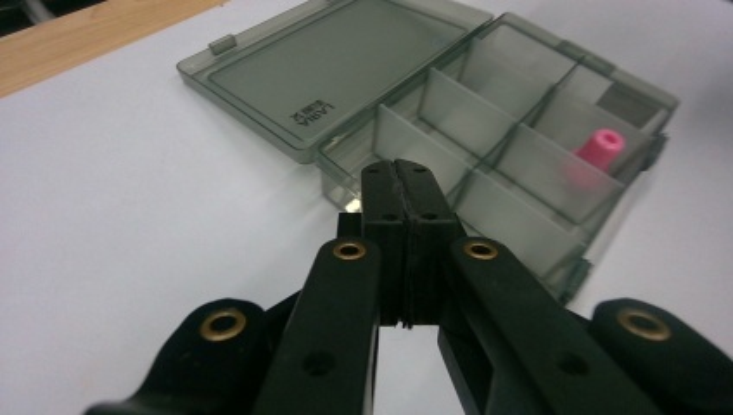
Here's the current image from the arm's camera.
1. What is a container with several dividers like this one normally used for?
Sorting and storing small items
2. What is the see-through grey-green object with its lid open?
A plastic compartment box
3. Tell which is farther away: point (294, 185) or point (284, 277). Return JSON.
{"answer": "point (294, 185)"}
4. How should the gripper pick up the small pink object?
Reach in from above and grip its sides gently
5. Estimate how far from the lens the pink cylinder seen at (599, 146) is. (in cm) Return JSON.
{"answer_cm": 21.7}
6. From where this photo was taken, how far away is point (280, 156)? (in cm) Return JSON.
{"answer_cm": 23.9}
